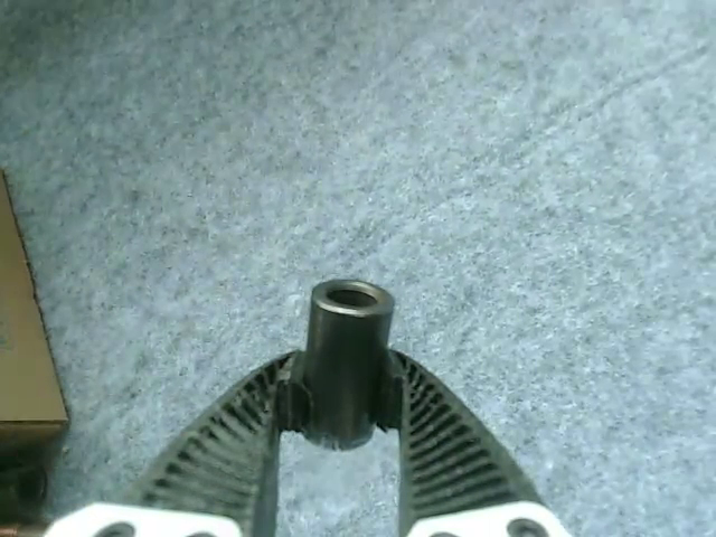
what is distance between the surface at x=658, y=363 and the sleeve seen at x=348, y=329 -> 129 mm
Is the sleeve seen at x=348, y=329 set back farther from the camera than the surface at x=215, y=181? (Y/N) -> N
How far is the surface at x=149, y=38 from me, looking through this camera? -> 272 mm
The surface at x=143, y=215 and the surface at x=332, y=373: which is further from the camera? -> The surface at x=143, y=215
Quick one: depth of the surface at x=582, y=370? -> 179 mm
